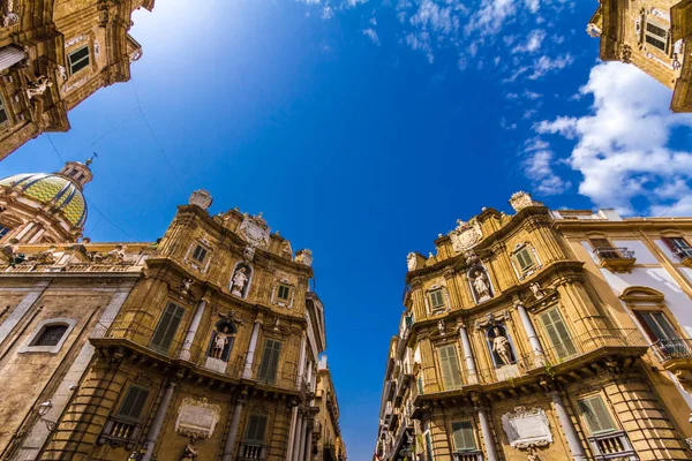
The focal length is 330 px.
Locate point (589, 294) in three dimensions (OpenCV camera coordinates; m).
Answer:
(12.81, 3.36, 17.23)

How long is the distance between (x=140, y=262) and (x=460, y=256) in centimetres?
2121

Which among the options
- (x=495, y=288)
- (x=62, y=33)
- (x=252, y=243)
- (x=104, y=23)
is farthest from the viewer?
(x=252, y=243)

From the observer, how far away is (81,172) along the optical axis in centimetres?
5316

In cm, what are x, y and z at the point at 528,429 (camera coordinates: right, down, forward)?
(890, 968, 1598)

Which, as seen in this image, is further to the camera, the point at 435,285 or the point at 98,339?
the point at 435,285

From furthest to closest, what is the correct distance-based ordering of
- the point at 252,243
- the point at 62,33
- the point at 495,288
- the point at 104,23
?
the point at 252,243, the point at 495,288, the point at 104,23, the point at 62,33

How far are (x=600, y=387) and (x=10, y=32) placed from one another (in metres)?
27.0

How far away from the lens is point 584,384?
50.2 feet

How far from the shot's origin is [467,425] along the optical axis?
17719mm

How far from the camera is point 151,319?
17.5 meters

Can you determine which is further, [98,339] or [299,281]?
[299,281]

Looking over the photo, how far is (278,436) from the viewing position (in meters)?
18.3

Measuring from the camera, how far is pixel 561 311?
17562mm

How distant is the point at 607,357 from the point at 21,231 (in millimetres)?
54850

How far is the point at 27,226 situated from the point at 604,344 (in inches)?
2189

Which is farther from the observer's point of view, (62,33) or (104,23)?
(104,23)

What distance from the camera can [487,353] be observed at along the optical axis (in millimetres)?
19344

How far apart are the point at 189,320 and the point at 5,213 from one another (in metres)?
36.9

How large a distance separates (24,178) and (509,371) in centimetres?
6176

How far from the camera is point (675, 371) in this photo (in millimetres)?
14148

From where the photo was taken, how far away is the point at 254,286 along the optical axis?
23500 millimetres

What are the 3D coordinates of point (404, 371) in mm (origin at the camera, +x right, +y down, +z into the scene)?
(5060, 12274, 28516)
